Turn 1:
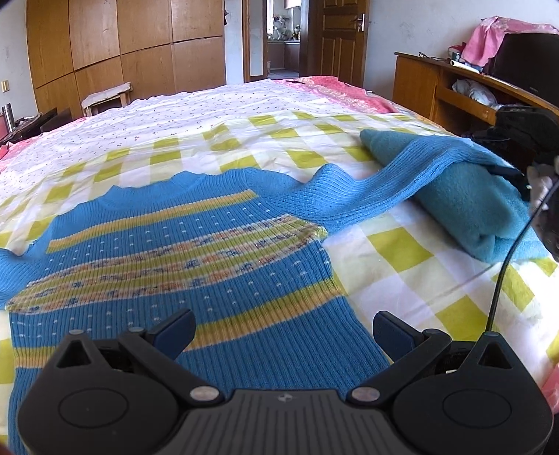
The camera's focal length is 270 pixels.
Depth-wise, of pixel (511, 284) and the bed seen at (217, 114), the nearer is pixel (511, 284).
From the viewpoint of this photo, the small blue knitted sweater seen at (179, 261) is 0.254 metres away.
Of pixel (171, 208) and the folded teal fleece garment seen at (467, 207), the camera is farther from pixel (171, 208).
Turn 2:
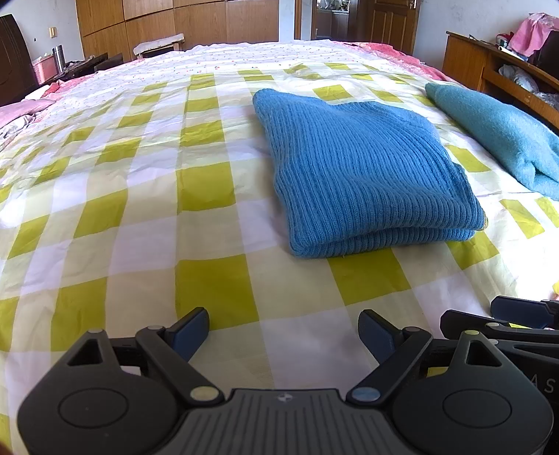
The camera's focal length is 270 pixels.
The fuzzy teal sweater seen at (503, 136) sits 0.275 metres from the camera.
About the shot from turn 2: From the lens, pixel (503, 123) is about 0.282 metres away.
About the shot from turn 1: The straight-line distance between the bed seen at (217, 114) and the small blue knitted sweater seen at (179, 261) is 0.555 metres.
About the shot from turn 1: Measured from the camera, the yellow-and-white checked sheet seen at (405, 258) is 0.259 metres away.
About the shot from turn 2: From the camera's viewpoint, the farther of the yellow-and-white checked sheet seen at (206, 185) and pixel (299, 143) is the yellow-and-white checked sheet seen at (206, 185).
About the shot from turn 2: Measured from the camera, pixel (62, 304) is 0.160 metres away.
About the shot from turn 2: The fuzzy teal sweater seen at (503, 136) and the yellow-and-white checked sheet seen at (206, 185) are 0.396 metres apart.
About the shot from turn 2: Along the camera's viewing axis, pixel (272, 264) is 0.190 metres out.
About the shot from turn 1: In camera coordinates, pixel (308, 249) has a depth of 0.253 metres.
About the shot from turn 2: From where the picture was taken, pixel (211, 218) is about 0.223 metres away.
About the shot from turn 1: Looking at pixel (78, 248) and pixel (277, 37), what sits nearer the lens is pixel (78, 248).
